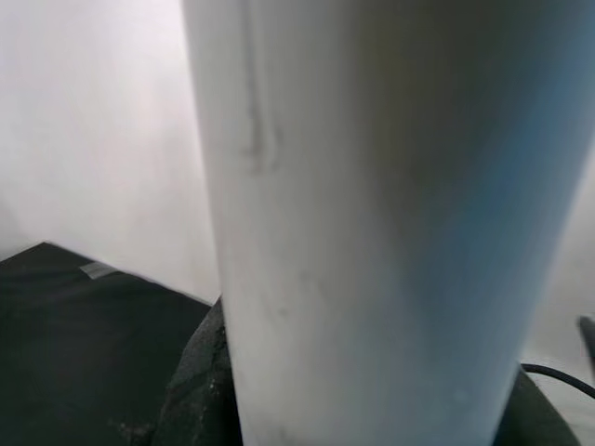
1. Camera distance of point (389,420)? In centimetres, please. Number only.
6.4
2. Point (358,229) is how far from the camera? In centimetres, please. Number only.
6.3
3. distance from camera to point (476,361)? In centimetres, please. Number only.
7.1
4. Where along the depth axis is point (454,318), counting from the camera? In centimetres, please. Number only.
6.9
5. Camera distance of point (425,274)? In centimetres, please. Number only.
6.5
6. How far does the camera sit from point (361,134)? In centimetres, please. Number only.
6.2
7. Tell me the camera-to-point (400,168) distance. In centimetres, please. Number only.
6.2
